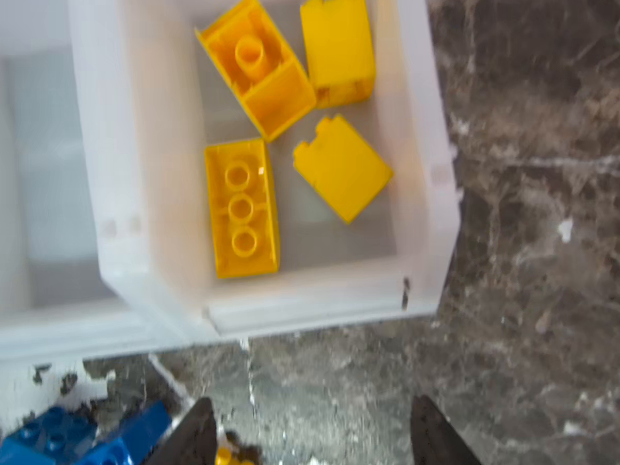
- In a mirror-image copy of the picture, is the blue lego located at (x=118, y=455) farther left than the yellow brick located at (x=346, y=172)?
- No.
- If you extend the line from the blue brick located at (x=38, y=453) through the yellow brick located at (x=346, y=172) beyond the yellow brick located at (x=346, y=172), does it keep heading right or left horizontally?
- Right.
